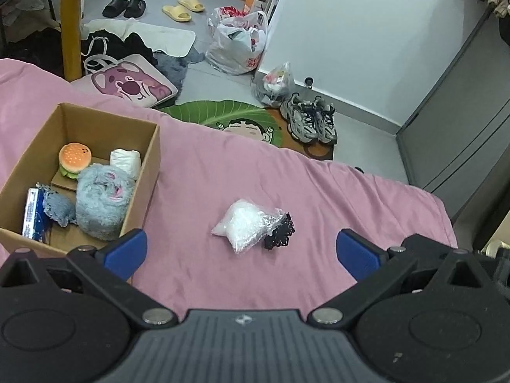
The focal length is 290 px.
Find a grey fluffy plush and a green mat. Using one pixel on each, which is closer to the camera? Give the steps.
Grey fluffy plush: at (104, 205), depth ~ 27.7 cm
Green mat: at (230, 116), depth ~ 118.6 cm
Depths: 27.7 < 118.6
Answer: grey fluffy plush
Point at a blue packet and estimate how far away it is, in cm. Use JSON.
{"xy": [33, 214], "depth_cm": 25.5}
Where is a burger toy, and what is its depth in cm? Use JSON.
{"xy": [74, 159], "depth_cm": 33.9}
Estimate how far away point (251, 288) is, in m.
0.335
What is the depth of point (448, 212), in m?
0.990
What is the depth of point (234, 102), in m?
1.251
